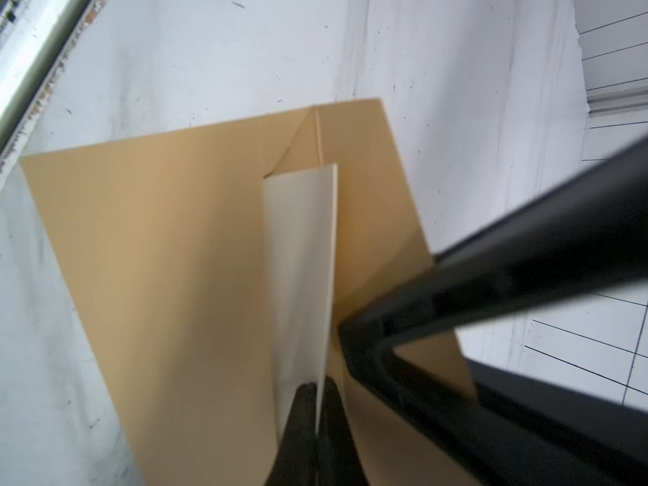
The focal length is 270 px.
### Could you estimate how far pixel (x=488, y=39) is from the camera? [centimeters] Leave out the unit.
28.7

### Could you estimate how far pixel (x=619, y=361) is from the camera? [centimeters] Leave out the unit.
48.7

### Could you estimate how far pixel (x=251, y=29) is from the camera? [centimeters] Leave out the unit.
13.6

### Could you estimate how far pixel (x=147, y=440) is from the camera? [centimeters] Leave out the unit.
13.2

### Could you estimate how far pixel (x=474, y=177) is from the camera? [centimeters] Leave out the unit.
30.8

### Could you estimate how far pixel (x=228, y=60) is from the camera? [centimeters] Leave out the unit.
13.1

